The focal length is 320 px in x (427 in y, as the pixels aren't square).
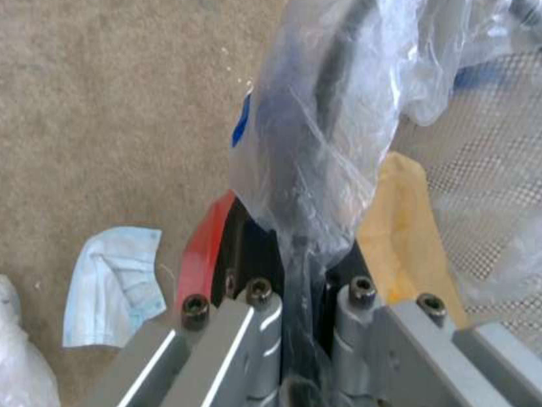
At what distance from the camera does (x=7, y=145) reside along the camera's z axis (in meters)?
0.367

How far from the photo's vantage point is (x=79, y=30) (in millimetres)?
420

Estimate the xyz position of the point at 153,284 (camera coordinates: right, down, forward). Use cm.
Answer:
(-15.0, 7.8, 40.2)

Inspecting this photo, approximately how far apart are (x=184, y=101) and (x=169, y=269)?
182 mm

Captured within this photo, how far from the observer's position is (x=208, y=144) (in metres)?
0.464

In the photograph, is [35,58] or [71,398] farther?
[35,58]

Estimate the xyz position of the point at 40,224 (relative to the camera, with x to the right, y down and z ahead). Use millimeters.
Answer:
(-275, 19, 367)

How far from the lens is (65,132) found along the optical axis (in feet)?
1.291

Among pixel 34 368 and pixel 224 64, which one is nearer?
pixel 34 368

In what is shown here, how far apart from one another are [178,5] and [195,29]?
3.6 cm

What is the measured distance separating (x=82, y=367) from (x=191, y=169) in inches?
8.98

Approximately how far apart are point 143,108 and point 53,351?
251mm

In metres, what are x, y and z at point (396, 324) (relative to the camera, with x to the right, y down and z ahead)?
(0.031, 0.023, 0.081)

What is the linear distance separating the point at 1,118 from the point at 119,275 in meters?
0.198

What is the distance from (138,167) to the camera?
0.422 metres

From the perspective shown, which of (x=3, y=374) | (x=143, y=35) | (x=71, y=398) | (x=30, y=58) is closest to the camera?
(x=3, y=374)

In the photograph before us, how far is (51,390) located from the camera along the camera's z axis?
31.8cm

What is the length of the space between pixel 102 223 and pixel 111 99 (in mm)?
126

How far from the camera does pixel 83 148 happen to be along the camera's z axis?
15.71 inches

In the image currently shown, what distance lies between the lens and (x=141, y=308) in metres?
0.390

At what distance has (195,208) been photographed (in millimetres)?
442

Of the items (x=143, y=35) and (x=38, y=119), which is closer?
(x=38, y=119)

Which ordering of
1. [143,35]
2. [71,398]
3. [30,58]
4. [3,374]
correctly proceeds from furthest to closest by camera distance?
[143,35]
[30,58]
[71,398]
[3,374]
